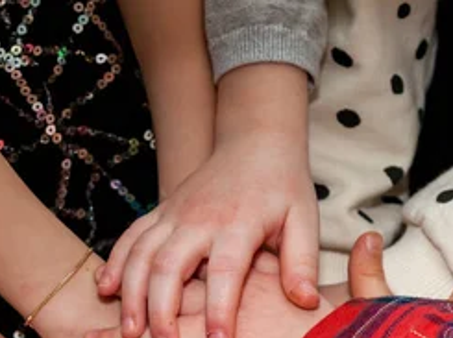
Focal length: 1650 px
Find the real distance, not the image one, between the gold bangle bracelet @ (58, 289) and the point at (187, 207). Give it in cm. Answer: 6.8
Kindly provide the distance between the point at (48, 205) and the point at (48, 15). Give it in cm. Answer: 8.5
Camera-to-gold bangle bracelet @ (58, 289) range? Give it in cm. Answer: 71.9
depth of the point at (315, 28)
Give it in cm. Answer: 73.7
What's the z-distance of the point at (48, 205) from the camera? Give it in cm. Answer: 73.7
Please report the distance between the lens and the point at (48, 15). Give it in cm. Answer: 70.4
